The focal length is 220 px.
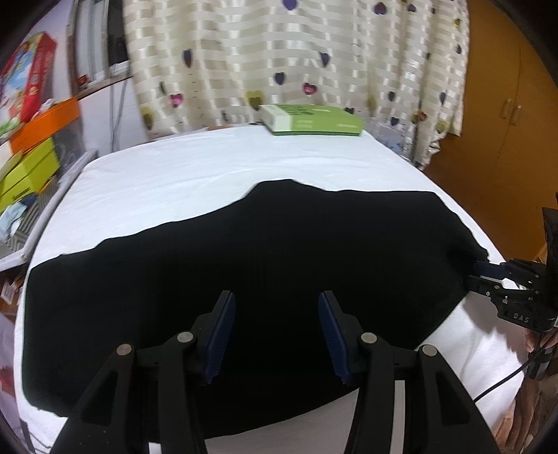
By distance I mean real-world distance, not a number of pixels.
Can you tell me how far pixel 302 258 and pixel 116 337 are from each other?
0.177 m

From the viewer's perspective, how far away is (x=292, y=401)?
11.3 centimetres

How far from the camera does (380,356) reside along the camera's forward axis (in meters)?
0.062

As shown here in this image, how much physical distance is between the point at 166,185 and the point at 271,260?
206 millimetres

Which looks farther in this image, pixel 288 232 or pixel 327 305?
pixel 288 232

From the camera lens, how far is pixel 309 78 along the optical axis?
1.726 feet

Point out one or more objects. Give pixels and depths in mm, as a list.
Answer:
- soft white cloth cover (174, 175): 300 mm

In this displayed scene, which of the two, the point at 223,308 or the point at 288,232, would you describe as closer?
the point at 223,308

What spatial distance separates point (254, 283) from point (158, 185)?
0.224m

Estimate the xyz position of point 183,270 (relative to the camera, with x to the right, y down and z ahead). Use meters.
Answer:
(-0.080, 0.026, 0.174)

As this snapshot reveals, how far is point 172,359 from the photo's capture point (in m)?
0.060

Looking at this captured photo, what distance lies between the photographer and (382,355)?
0.062 m

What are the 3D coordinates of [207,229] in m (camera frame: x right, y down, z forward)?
(-0.068, -0.011, 0.206)

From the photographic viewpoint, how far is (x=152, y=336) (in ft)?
0.433

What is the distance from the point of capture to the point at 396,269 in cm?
19.0

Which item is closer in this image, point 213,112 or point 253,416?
point 253,416

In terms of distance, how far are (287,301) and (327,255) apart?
0.062 metres

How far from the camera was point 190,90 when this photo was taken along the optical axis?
0.465 metres
